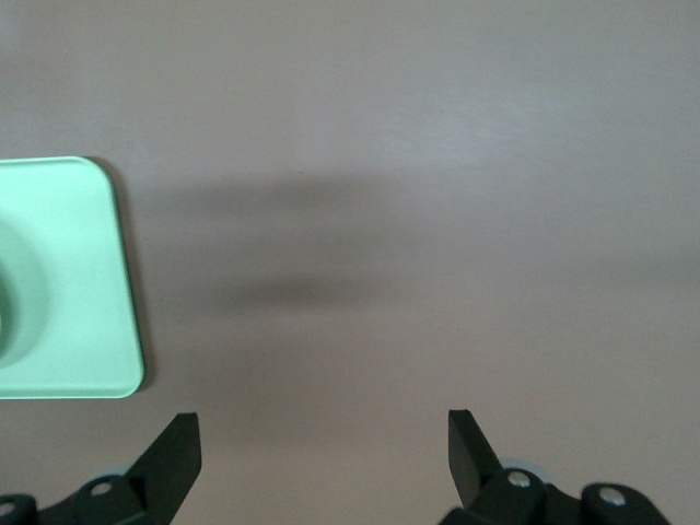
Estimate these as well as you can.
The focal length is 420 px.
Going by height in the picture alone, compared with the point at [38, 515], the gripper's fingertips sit higher.
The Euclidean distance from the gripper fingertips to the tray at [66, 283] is 424 mm.
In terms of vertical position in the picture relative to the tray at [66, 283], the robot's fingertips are further down.
